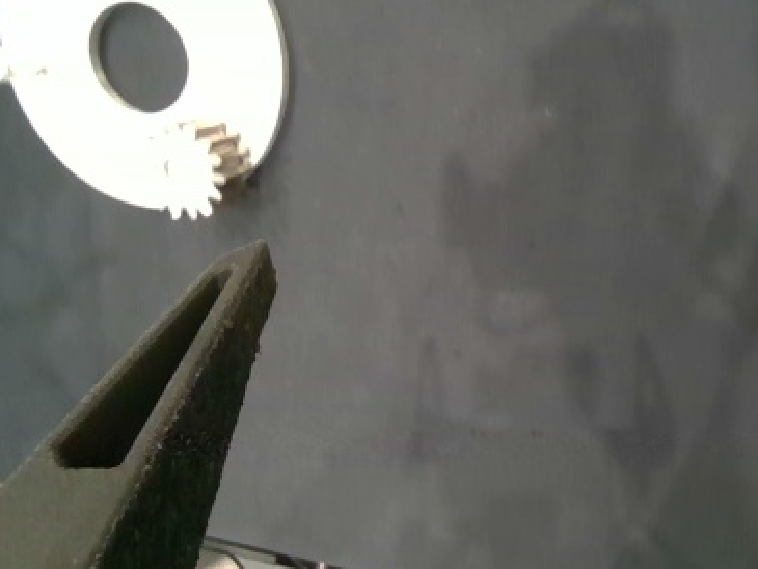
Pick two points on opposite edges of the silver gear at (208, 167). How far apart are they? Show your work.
True span ≈ 3.6 cm
Endpoints: (166, 174), (250, 161)
Span in the image = √((250 - 166)² + (174 - 161)²) = 85 px
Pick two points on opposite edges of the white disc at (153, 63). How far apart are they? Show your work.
True span ≈ 12.1 cm
Endpoints: (9, 63), (285, 63)
Span in the image = 285 - 9 = 276 px
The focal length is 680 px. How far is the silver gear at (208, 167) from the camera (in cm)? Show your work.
Depth = focal length · true span / span in the image = 680 · 3.6 / 85 = 28.8 cm
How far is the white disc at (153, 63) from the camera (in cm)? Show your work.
Depth = focal length · true span / span in the image = 680 · 12.1 / 276 = 29.8 cm
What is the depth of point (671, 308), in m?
0.313
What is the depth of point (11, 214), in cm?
35.4
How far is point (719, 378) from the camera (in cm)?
32.1
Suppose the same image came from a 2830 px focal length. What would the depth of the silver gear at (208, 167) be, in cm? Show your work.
Depth = focal length · true span / span in the image = 2830 · 3.6 / 85 = 119.9 cm
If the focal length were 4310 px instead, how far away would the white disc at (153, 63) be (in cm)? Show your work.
Depth = focal length · true span / span in the image = 4310 · 12.1 / 276 = 189.0 cm
